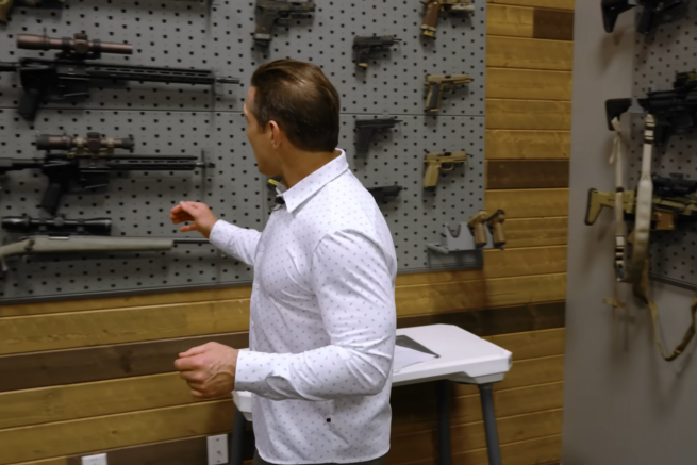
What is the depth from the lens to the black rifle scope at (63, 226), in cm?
205.1
